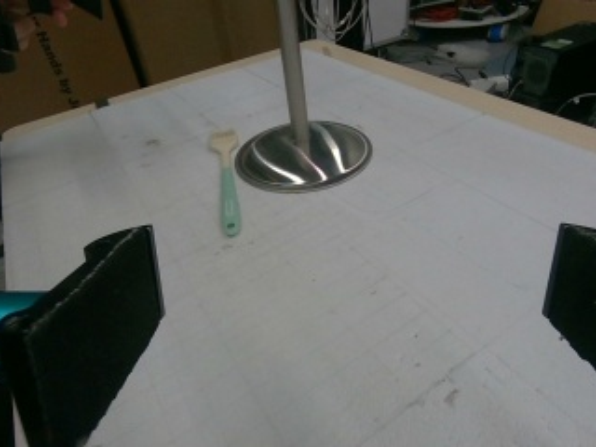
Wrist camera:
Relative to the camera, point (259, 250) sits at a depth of 0.326 m.
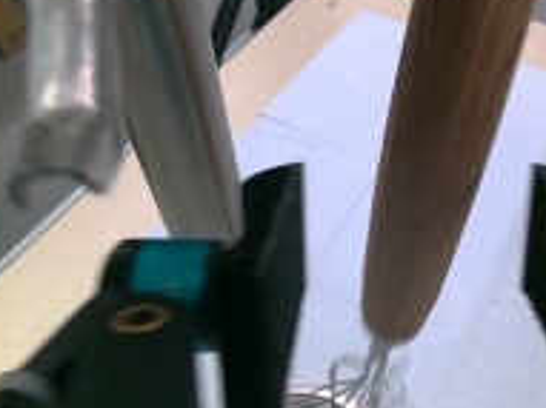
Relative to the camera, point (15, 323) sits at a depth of 0.484 m.
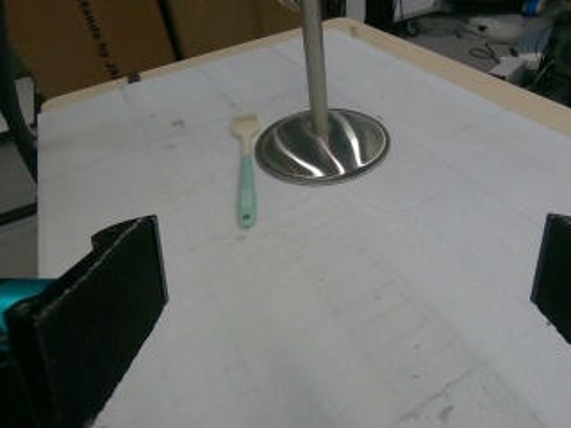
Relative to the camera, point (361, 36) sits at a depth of 0.693 m.
